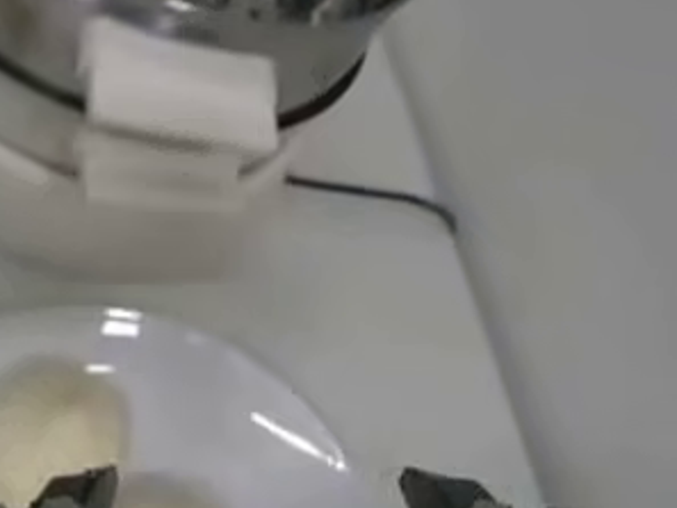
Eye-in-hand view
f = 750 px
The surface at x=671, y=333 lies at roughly 0.48 m from the camera.
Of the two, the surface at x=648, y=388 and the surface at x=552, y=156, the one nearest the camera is the surface at x=648, y=388.
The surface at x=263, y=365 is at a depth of 0.48 m.
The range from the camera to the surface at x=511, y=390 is 0.57 m.
